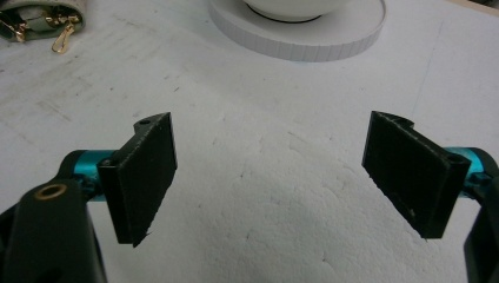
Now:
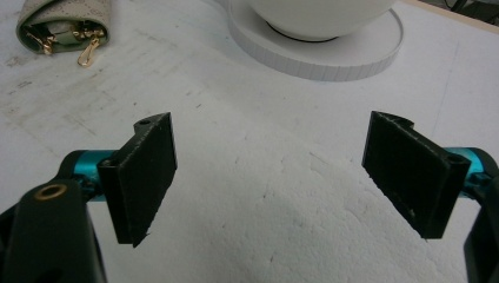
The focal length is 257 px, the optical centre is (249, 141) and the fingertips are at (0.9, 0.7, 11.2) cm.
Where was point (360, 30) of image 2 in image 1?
[342, 7]
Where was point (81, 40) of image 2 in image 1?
[55, 27]
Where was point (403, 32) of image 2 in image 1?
[385, 9]
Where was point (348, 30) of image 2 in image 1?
[330, 7]
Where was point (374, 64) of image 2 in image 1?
[355, 42]
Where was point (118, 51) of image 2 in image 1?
[94, 37]
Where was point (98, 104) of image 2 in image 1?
[73, 90]
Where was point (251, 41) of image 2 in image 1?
[231, 24]
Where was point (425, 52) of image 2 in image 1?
[408, 30]
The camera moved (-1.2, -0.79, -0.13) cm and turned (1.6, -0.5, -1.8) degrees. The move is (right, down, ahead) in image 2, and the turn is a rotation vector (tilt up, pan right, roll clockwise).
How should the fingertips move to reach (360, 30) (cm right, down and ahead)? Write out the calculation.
In image 1: (342, 7)
Lens distortion: small
Corrected for the turn = (342, 7) rotated by (-1.6, 0.5, 1.8) degrees = (347, 19)
Disparity in x = 347 - 360 = -13 px
Pixels from centre = 347 - 249 = 98 px
Depth = (focal length × move right - pixels from centre × move ahead) / disparity = (257 × (-1.2) - 98 × (-0.13)) / (-13) = (-308.4 - (-12.74)) / (-13) = -295.66 / (-13) = 22.7 cm
Right of the camera ≈ 10.0 cm
Down from the camera ≈ -9.9 cm
Offset = (right, down, depth) - fingertips = (10.0, -9.9, 22.7) - (0.9, 0.7, 11.2) = (9.1, -10.6, 11.5) cm
Between the fingers? no
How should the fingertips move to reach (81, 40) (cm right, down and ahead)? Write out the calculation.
In image 1: (55, 27)
Lens distortion: small
Corrected for the turn = (55, 27) rotated by (-1.6, 0.5, 1.8) degrees = (64, 30)
Disparity in x = 64 - 81 = -17 px
Pixels from centre = 64 - 249 = -185 px
Depth = (focal length × move right - pixels from centre × move ahead) / disparity = (257 × (-1.2) - (-185) × (-0.13)) / (-17) = (-308.4 - 24.05) / (-17) = -332.45 / (-17) = 19.6 cm
Right of the camera ≈ -13.0 cm
Down from the camera ≈ -7.7 cm
Offset = (right, down, depth) - fingertips = (-13.0, -7.7, 19.6) - (0.9, 0.7, 11.2) = (-13.9, -8.4, 8.4) cm
Between the fingers? no
